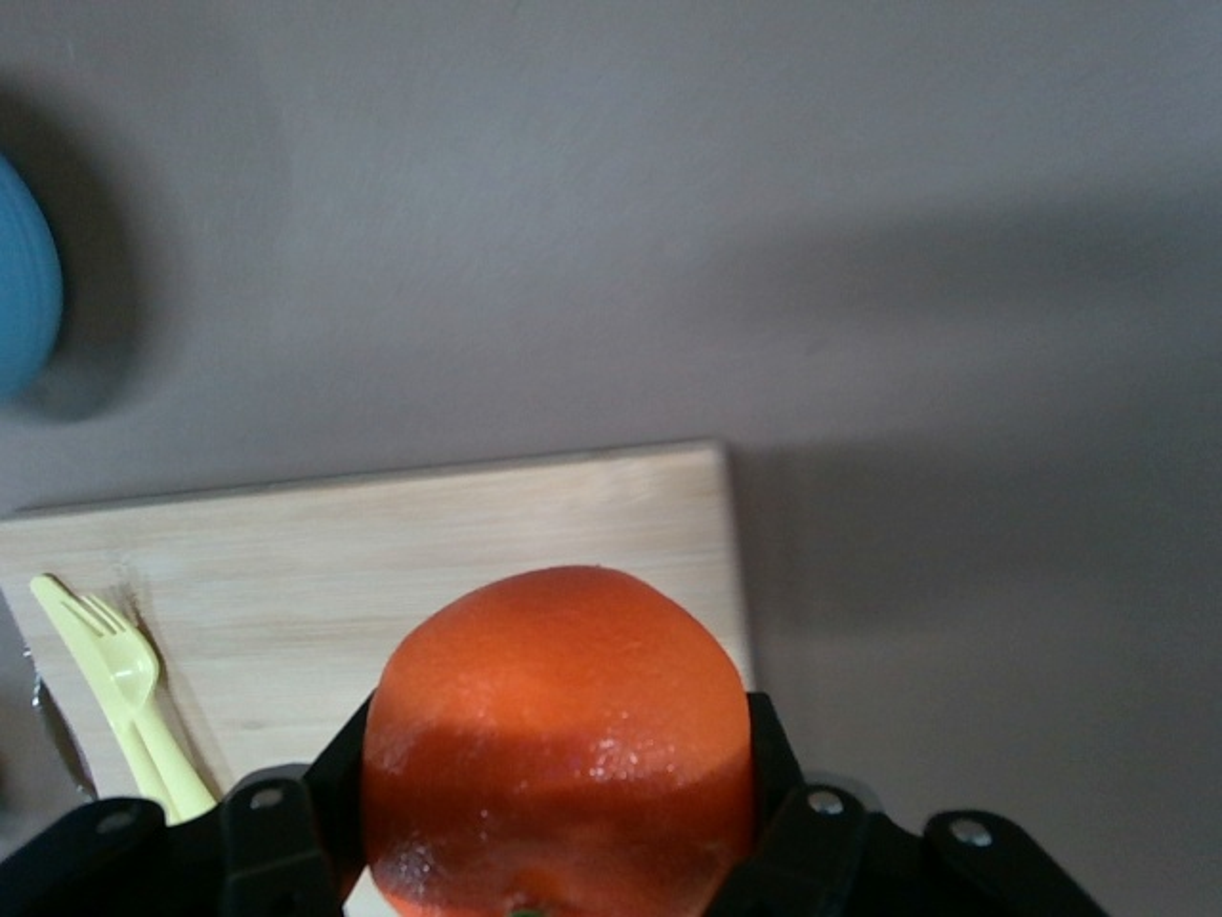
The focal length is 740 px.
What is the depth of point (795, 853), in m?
0.095
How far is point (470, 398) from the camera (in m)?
0.280
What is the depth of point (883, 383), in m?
0.252
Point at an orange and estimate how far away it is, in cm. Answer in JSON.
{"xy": [558, 759], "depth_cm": 11.3}
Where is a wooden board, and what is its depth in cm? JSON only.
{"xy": [273, 597], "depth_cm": 31.0}
